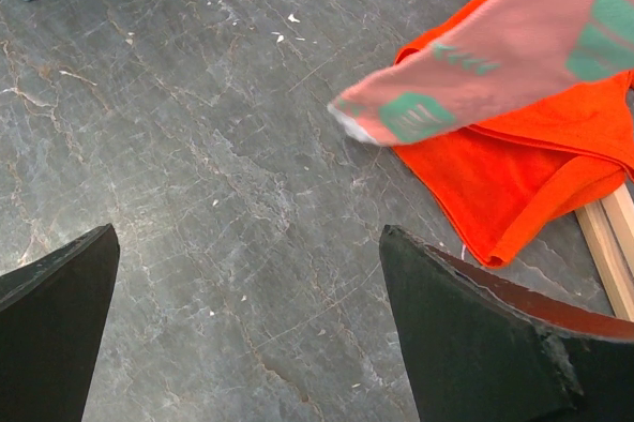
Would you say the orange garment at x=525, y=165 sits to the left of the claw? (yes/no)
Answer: no
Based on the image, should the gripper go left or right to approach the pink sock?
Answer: right
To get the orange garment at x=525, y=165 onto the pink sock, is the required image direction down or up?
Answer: up
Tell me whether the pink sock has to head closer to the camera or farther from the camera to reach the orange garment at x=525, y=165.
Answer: farther
